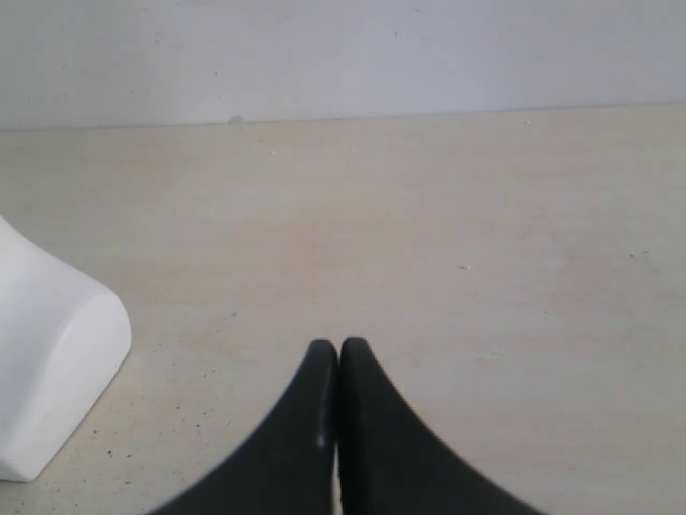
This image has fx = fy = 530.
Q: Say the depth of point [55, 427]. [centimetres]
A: 30.9 centimetres
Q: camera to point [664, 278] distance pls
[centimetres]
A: 40.0 centimetres
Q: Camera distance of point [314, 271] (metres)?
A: 0.435 metres
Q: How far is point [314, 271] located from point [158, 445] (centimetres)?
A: 17.5 centimetres
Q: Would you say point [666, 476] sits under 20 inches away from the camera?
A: yes
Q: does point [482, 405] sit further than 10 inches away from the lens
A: yes
